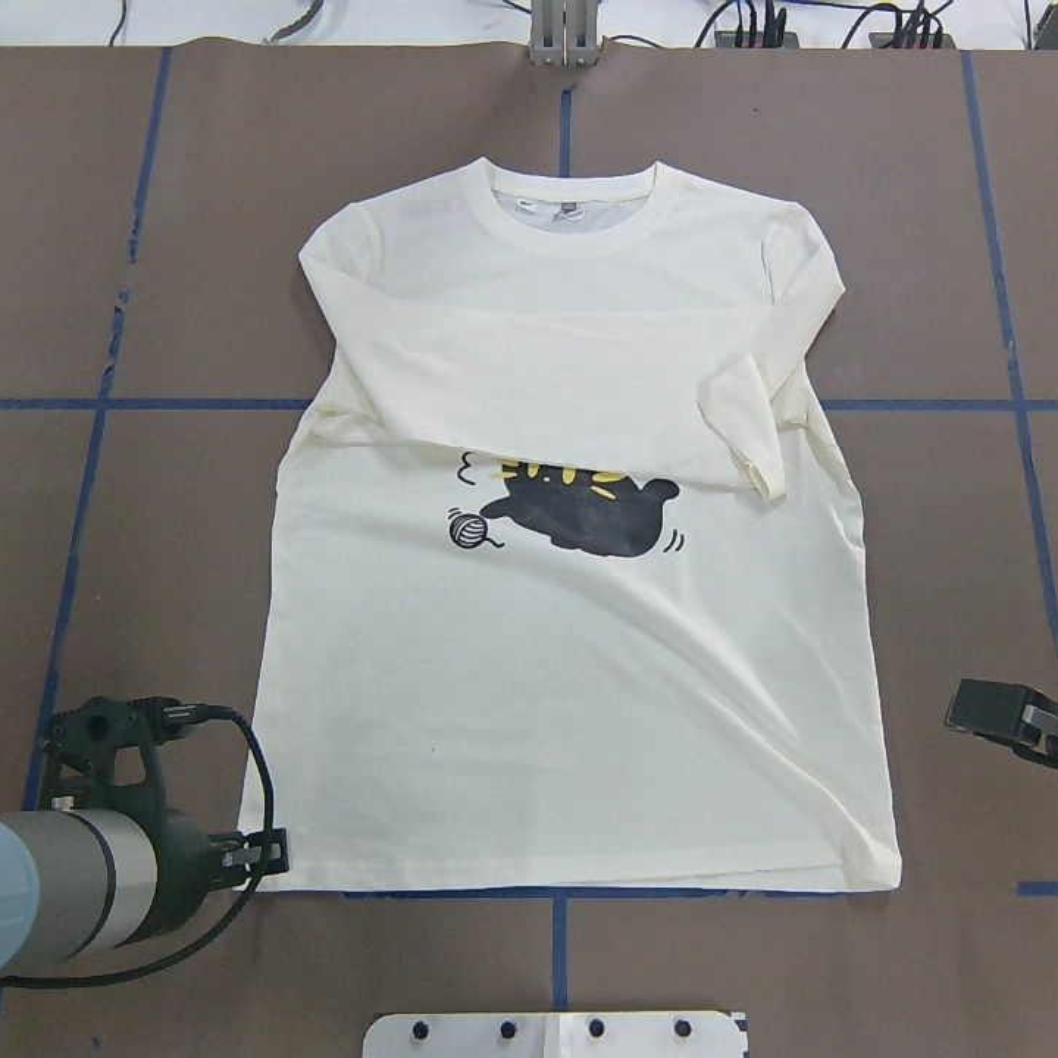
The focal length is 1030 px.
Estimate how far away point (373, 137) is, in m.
1.00
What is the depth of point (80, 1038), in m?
0.71
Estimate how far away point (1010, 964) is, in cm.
74.0
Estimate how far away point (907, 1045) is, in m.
0.72
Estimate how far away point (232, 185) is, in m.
0.98
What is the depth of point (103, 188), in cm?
97.5
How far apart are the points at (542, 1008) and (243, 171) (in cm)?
78.4
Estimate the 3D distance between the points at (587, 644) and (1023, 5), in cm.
94.2
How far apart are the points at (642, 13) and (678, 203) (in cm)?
36.9
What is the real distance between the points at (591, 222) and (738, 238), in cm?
13.8
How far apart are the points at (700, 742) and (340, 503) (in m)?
0.35
